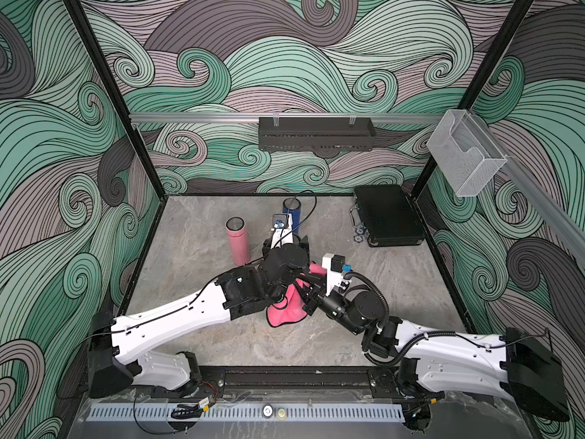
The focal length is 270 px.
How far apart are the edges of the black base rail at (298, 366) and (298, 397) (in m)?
0.075
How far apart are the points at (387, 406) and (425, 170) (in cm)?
89.5
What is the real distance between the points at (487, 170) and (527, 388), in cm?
57.7
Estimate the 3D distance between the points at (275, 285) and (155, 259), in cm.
69.6
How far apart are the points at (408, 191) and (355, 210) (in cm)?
32.2
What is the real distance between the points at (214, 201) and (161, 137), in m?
0.341
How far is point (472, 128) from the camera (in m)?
0.886
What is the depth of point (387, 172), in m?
1.197
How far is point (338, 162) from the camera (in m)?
1.157
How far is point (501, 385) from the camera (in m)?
0.474
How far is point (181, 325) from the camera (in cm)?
43.2
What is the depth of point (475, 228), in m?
0.911
